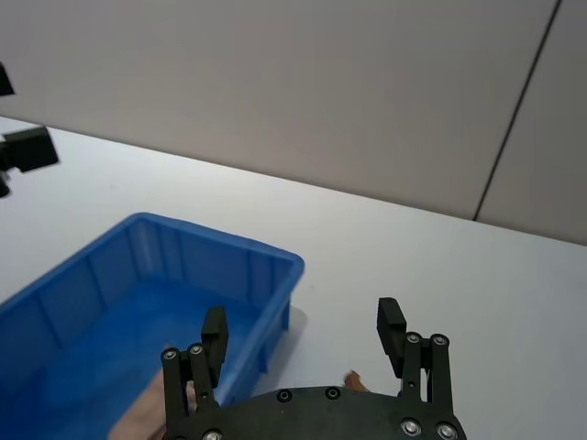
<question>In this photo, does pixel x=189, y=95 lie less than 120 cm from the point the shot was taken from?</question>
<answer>yes</answer>
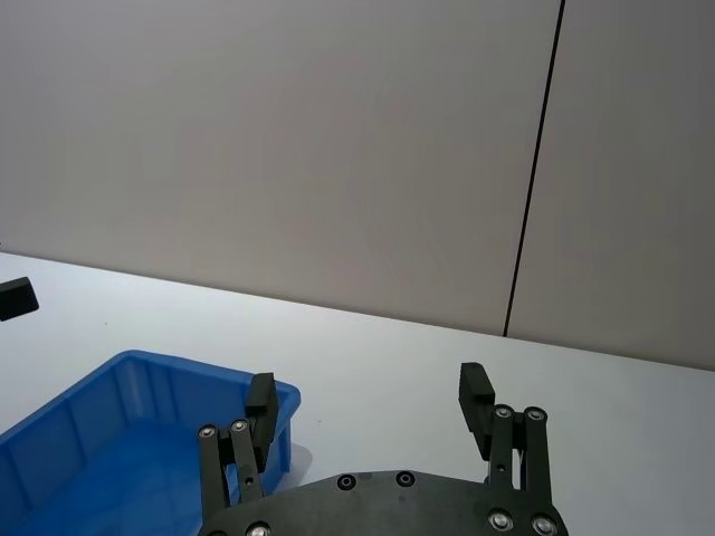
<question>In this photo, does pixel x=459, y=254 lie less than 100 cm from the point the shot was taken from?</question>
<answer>yes</answer>
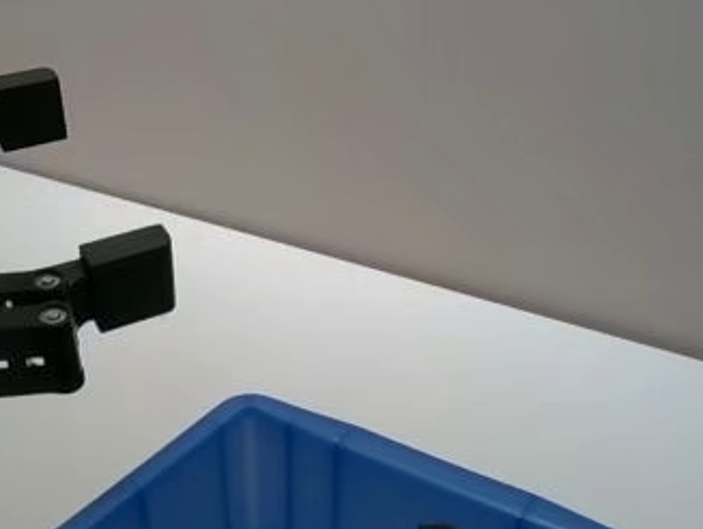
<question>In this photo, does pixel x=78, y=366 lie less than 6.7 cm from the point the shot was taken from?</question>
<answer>no</answer>
